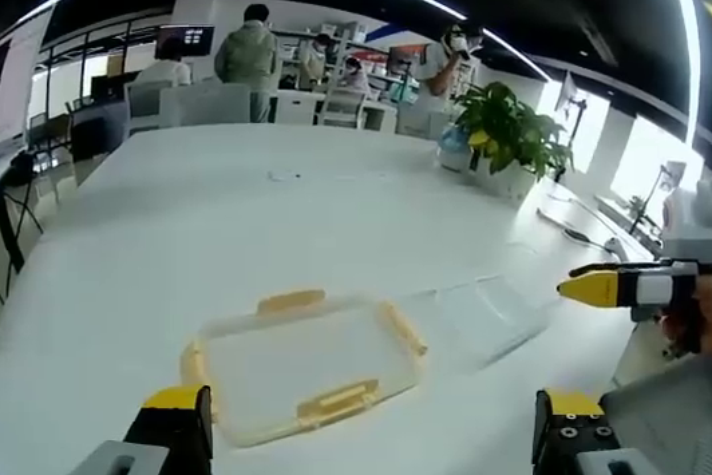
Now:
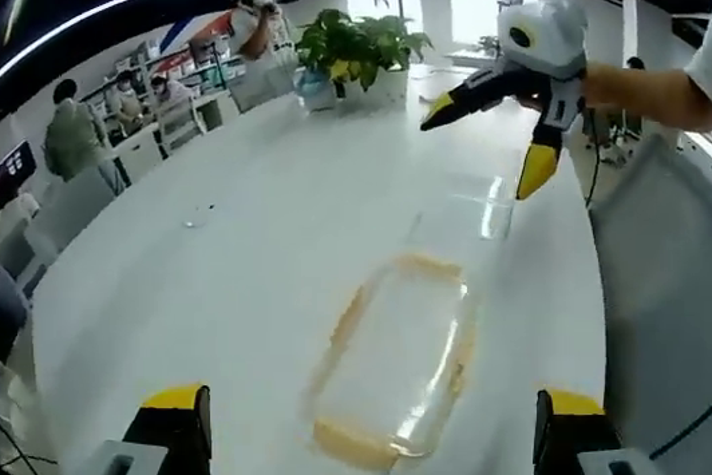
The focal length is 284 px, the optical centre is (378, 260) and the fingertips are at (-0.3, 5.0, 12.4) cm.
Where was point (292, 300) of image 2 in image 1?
[279, 270]
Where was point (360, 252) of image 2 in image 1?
[361, 280]
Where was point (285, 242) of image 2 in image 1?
[320, 235]
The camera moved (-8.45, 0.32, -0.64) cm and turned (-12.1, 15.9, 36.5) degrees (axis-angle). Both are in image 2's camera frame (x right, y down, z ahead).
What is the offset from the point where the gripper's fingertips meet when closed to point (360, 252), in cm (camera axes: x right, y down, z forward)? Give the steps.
Match in image 1: (361, 280)
Lens distortion: small
Corrected for the turn = (361, 280) rotated by (12.1, -15.9, -36.5) degrees = (281, 255)
Disparity in x = 281 - 360 = -79 px
Pixels from centre = 281 - 378 = -97 px
Depth = (focal length * move right - pixels from centre * move ahead) / disparity = (284 * (-8.45) - (-97) * (-0.64)) / (-79) = (-2399.8 - 62.08) / (-79) = -2461.88 / (-79) = 31.2 cm
Right of the camera = (x - centre x) * depth / focal length = (360 - 378) * 31.2 / 284 = -2.0 cm
Down from the camera = (y - centre y) * depth / focal length = (252 - 260) * 31.2 / 284 = -0.9 cm
Offset = (right, down, depth) - fingertips = (-2.0, -0.9, 31.2) - (-0.3, 5.0, 12.4) = (-1.7, -5.9, 18.8) cm
Would closing now pinch that exact spot? no
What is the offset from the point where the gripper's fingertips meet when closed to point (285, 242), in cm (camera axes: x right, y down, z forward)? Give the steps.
Match in image 1: (320, 235)
Lens distortion: small
Corrected for the turn = (320, 235) rotated by (12.1, -15.9, -36.5) degrees = (209, 243)
Disparity in x = 209 - 285 = -76 px
Pixels from centre = 209 - 378 = -169 px
Depth = (focal length * move right - pixels from centre * move ahead) / disparity = (284 * (-8.45) - (-169) * (-0.64)) / (-76) = (-2399.8 - 108.16) / (-76) = -2507.96 / (-76) = 33.0 cm
Right of the camera: about -11.2 cm
Down from the camera: about -2.1 cm
Offset = (right, down, depth) - fingertips = (-11.2, -2.1, 33.0) - (-0.3, 5.0, 12.4) = (-10.9, -7.1, 20.6) cm
Would closing now pinch that exact spot? no
